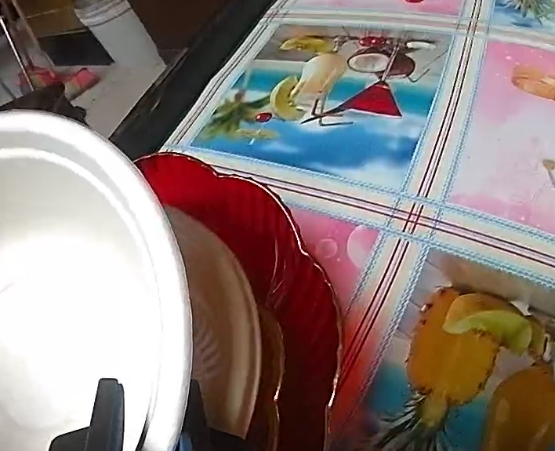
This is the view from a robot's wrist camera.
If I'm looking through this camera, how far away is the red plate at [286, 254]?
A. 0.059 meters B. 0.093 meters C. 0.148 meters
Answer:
C
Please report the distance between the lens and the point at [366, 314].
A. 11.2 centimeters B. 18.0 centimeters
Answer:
B
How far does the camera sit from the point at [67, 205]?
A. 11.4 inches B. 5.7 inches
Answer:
B
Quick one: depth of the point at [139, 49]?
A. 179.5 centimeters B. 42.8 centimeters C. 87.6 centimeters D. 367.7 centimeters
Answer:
A
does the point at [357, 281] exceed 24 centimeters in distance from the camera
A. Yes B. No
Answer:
B
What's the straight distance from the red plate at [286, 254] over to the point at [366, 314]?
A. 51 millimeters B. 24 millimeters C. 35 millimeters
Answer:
A
